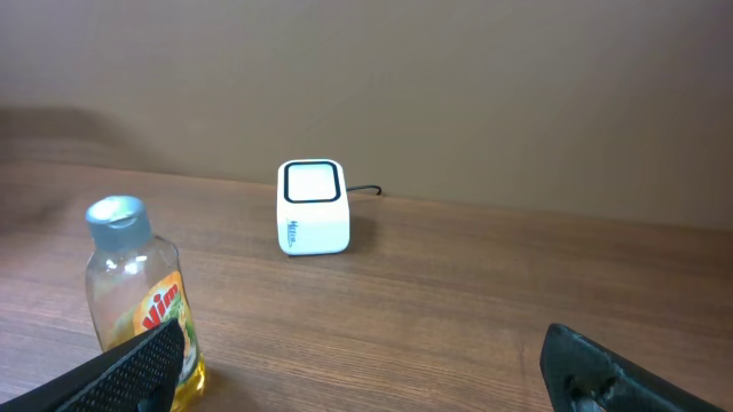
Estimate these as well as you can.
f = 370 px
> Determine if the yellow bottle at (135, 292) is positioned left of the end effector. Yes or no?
yes
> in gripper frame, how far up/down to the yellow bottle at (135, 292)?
0.074 m down
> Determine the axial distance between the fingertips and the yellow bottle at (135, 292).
0.113 m
